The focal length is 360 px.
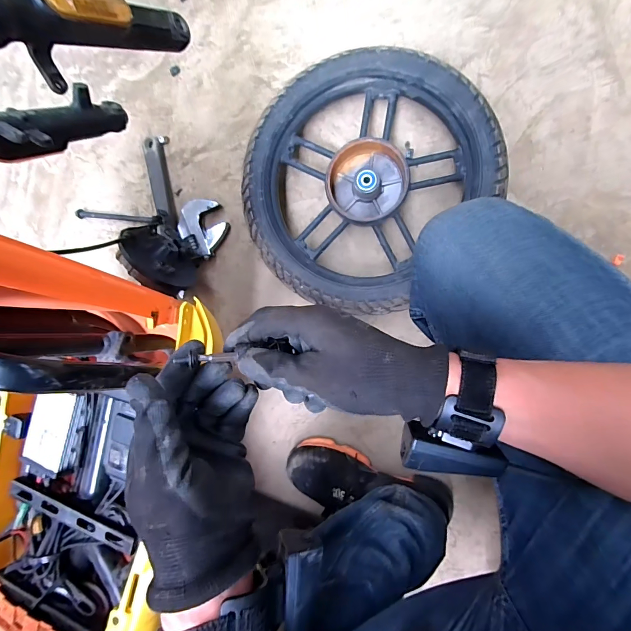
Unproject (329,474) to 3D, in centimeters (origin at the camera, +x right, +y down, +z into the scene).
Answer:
(2.3, 25.3, 56.8)

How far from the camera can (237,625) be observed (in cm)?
20.6

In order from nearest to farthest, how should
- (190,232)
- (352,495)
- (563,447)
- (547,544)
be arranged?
(563,447) → (547,544) → (352,495) → (190,232)

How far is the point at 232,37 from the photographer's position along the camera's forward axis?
24.06 inches

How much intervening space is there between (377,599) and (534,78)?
0.734 m

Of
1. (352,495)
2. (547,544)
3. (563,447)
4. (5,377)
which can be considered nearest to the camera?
(5,377)

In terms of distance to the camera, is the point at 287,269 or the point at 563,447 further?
the point at 287,269

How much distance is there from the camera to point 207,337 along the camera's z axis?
0.351 meters

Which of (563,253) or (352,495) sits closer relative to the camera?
(563,253)

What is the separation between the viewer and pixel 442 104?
0.511 meters

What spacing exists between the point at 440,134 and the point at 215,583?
2.069 feet

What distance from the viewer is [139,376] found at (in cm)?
23.3

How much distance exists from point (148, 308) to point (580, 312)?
360 mm

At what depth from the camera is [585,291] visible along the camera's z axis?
26.6cm

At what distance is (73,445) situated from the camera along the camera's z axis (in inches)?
17.92

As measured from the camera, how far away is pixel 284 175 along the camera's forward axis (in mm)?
605

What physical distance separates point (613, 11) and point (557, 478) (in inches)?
26.02

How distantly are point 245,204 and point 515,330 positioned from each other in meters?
0.422

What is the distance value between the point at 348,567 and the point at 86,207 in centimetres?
72.8

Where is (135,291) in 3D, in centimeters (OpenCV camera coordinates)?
(-16.0, -2.2, 31.6)

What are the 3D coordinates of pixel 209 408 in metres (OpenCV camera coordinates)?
(-0.084, 0.074, 0.285)

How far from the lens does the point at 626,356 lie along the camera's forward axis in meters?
0.250

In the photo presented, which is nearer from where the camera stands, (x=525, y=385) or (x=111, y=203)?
(x=525, y=385)
